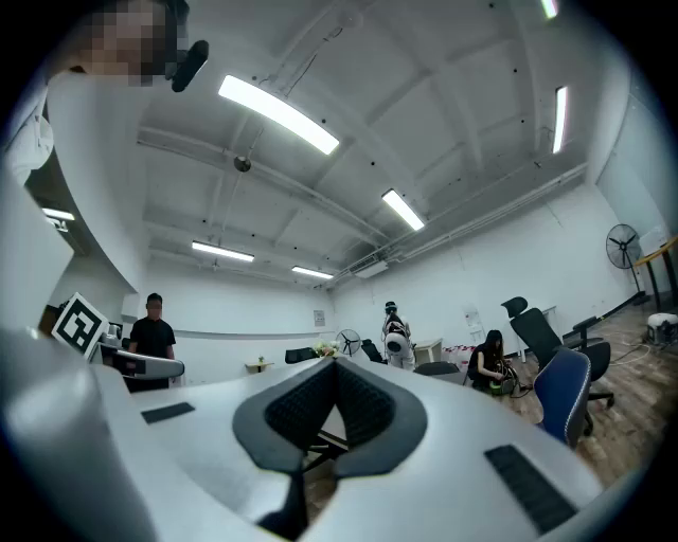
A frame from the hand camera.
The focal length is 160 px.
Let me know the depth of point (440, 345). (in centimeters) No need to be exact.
Approx. 287 cm
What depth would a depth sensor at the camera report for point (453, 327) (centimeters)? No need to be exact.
Approx. 278 cm
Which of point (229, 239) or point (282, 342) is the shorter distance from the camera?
Point (229, 239)
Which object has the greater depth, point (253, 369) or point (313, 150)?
Point (253, 369)
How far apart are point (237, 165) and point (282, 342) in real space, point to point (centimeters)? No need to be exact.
Approx. 402 cm
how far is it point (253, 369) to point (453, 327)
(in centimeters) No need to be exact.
Approx. 458 cm
